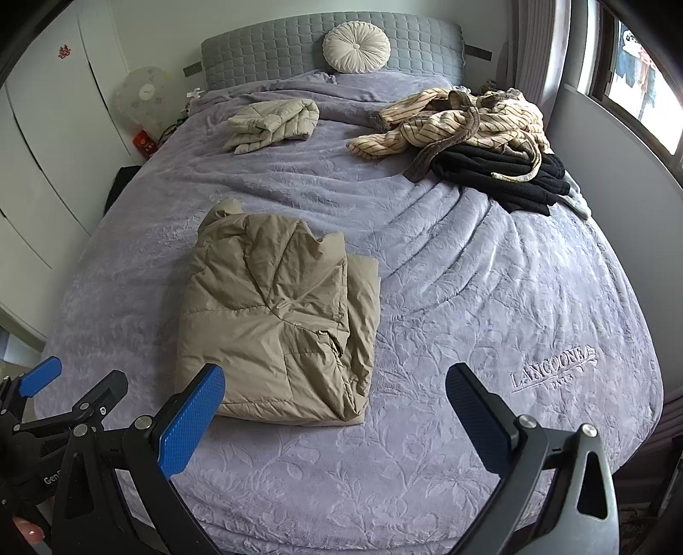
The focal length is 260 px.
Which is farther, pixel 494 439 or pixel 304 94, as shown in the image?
pixel 304 94

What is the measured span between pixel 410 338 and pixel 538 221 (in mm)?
493

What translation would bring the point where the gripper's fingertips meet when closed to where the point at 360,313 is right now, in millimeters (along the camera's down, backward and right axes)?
(-7, -211, 29)

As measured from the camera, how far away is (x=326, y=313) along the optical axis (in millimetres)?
325

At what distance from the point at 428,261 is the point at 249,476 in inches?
17.74

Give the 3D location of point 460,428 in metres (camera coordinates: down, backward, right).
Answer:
(0.188, -0.293, 0.168)

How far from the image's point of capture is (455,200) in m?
0.55

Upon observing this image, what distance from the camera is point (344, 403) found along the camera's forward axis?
0.874 ft

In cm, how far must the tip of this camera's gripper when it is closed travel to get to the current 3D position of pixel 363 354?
18.7

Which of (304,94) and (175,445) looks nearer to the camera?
(175,445)

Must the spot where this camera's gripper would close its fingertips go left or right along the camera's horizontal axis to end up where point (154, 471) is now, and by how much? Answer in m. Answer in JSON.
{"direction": "left", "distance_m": 0.051}

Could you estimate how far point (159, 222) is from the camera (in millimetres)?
555

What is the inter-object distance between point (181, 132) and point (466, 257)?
53.01 inches

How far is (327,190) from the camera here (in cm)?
58.5

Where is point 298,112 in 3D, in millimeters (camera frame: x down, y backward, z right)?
(-631, -765, -138)

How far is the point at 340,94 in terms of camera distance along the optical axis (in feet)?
3.09

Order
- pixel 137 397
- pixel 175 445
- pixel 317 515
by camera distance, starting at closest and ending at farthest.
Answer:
pixel 175 445
pixel 317 515
pixel 137 397

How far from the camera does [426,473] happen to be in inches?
10.32

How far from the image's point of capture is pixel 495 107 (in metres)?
0.48

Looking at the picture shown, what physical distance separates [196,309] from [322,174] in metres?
0.47

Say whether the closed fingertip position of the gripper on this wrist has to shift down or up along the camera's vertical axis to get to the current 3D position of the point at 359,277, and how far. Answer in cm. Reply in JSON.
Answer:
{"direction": "up", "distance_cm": 5.4}

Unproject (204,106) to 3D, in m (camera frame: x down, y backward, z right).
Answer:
(-1.008, -1.032, -0.724)

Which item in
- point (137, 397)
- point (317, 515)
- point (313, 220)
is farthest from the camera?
point (313, 220)

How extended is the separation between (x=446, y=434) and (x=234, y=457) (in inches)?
11.30

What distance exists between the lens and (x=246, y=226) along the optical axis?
0.35 metres

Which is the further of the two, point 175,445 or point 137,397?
point 137,397

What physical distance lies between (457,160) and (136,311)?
0.79 metres
